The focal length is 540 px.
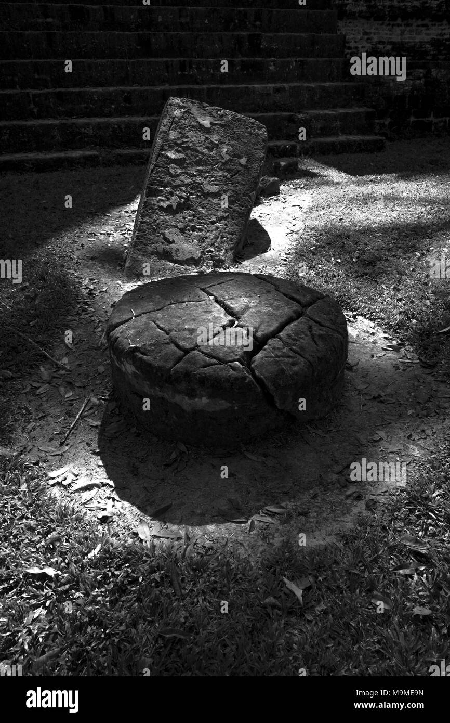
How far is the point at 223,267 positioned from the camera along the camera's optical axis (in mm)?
4766

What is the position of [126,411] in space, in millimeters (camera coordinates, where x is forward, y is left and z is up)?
(3180, 584, -298)

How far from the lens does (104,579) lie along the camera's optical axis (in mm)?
2254

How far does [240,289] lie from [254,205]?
121 inches

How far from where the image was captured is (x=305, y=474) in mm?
2768

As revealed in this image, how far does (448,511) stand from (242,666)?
120 cm

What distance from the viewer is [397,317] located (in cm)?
401

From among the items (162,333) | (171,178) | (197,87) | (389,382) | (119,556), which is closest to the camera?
(119,556)

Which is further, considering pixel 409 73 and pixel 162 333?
pixel 409 73

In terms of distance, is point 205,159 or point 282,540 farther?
point 205,159

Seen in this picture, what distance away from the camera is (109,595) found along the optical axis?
7.14ft

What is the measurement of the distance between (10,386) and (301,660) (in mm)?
2477

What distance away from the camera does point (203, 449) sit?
2.87 metres

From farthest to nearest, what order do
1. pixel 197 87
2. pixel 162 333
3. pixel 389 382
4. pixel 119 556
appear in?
pixel 197 87 > pixel 389 382 > pixel 162 333 > pixel 119 556

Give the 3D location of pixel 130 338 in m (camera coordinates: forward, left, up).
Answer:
(2.91, 0.51, 0.13)

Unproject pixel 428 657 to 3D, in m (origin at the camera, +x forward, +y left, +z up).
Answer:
(1.87, -0.71, -1.03)

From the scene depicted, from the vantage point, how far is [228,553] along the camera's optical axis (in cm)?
236

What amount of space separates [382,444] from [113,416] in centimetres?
157

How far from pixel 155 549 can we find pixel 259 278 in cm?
182

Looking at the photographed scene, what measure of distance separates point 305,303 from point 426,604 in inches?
68.5

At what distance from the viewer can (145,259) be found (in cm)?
464

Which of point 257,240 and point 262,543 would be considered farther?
point 257,240

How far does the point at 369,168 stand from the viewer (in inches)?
299
